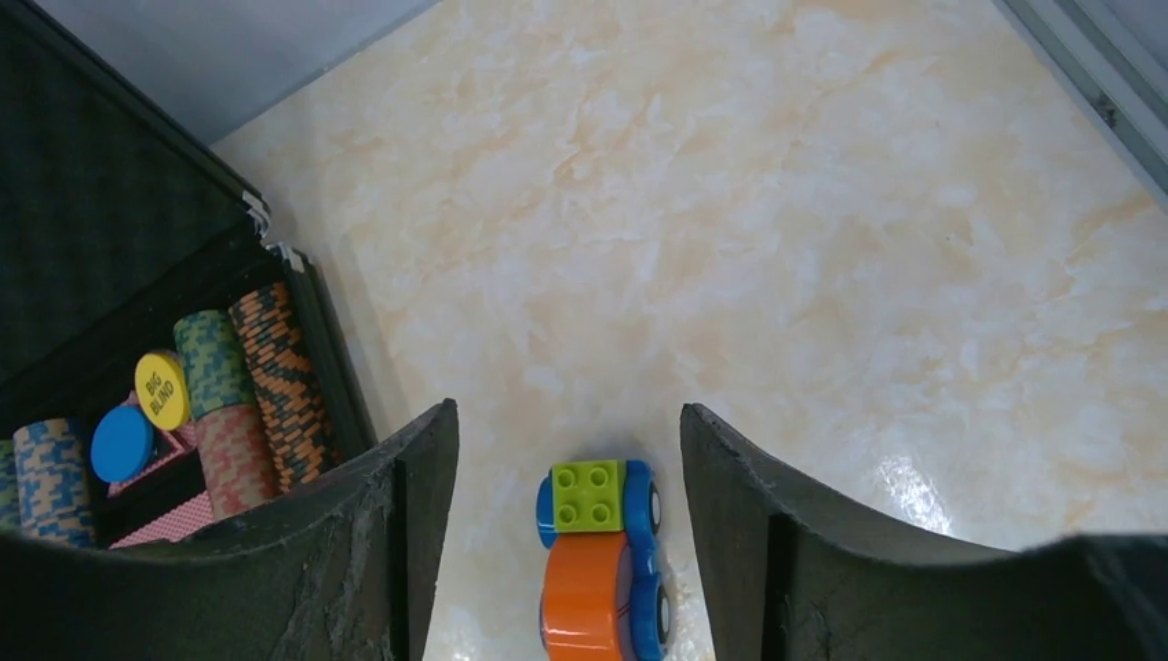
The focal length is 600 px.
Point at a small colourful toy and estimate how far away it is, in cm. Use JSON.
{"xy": [606, 623], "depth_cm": 24.3}
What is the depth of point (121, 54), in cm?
40.8
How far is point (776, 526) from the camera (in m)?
0.080
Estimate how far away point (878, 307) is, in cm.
29.1
